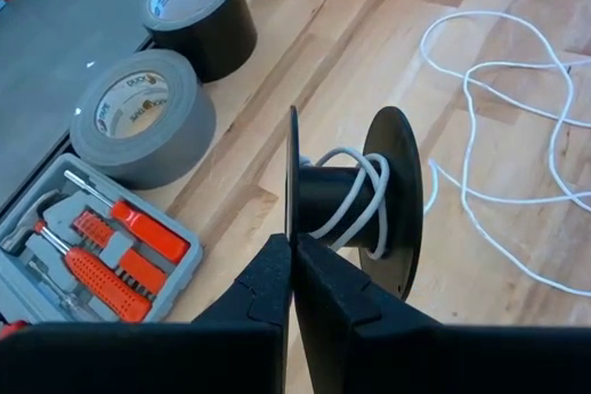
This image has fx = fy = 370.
(1) Could you work out how the small black two-disc spool at pixel (317, 184) must move to reach the black disc at pixel (390, 270), in terms of the camera's left/right, up/down and forward/back?
Options: 2.4 cm left; 2.9 cm up; 0.4 cm back | 2.4 cm right; 2.9 cm up; 0.4 cm back | 2.4 cm right; 2.9 cm down; 0.4 cm back | 2.4 cm left; 2.9 cm down; 0.4 cm back
Solution: 2.4 cm right; 2.9 cm down; 0.4 cm back
(2) So to get the small black two-disc spool at pixel (317, 184) to the grey tape roll at pixel (147, 93), are we moving it closer to the camera or farther from the camera?
Options: closer | farther
Solution: farther
(3) If you use the grey tape roll at pixel (147, 93) as a reference, is the small black two-disc spool at pixel (317, 184) on the left or the right in the photo?
Options: right | left
Solution: right
(4) Does the grey tape roll at pixel (147, 93) have a width smaller than 20 cm?
Options: No | Yes
Solution: Yes
(5) If the robot picked up the black disc at pixel (390, 270) and carried it over to the grey tape roll at pixel (147, 93), would it move up or down in the image?
Options: up | down
Solution: up
